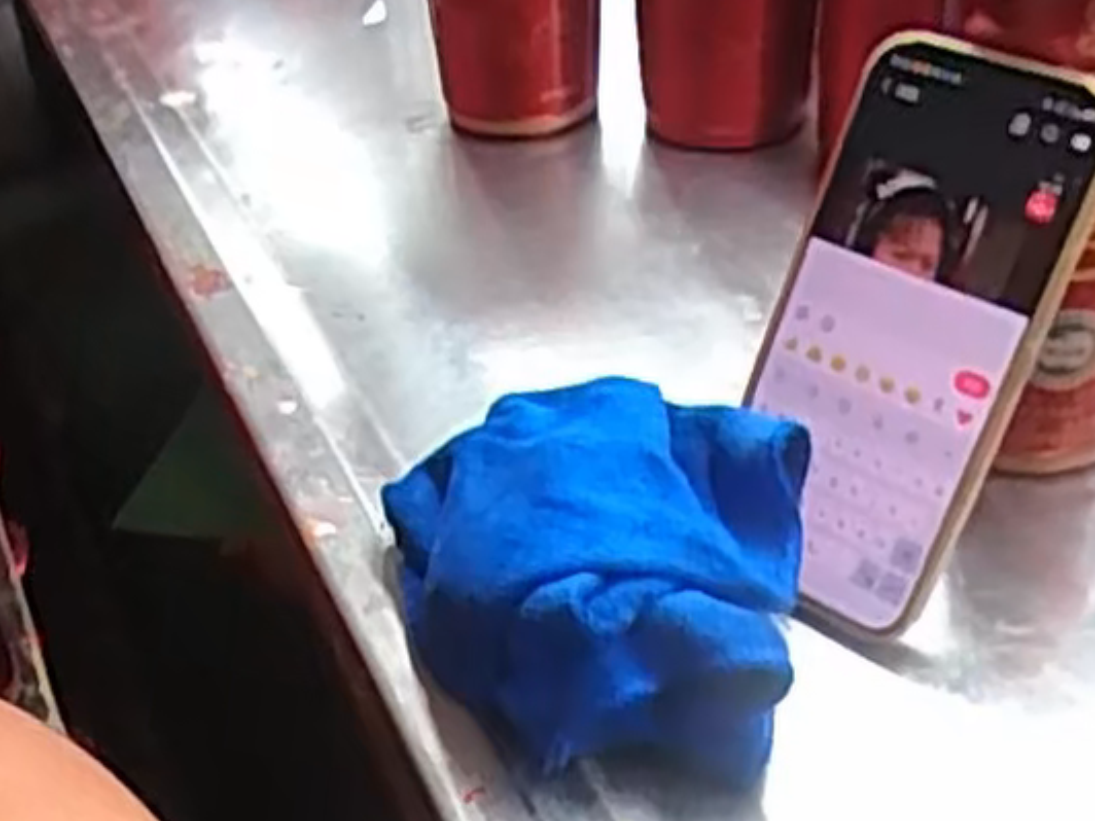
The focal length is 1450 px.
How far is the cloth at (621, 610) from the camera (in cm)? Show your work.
Opposite edges: (381, 503), (803, 503)
True size ≈ 12.2 cm
Size in the image = 803 − 381 = 422 px
Distance from the camera = focal length × true size ÷ size in the image = 1450 × 12.2 ÷ 422 = 41.9 cm
